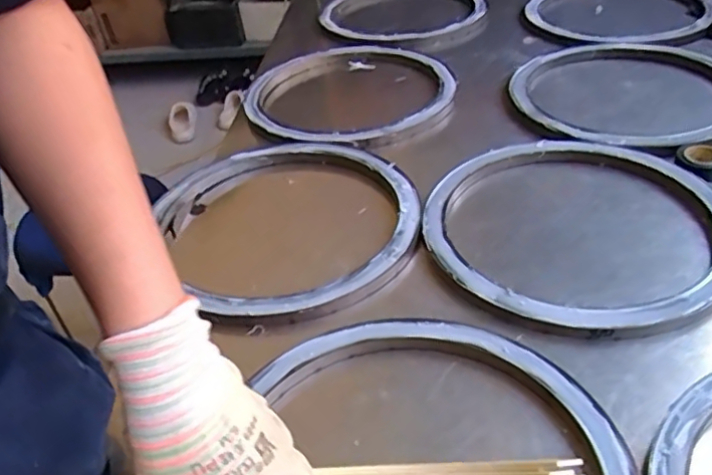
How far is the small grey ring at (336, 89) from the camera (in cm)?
97.5
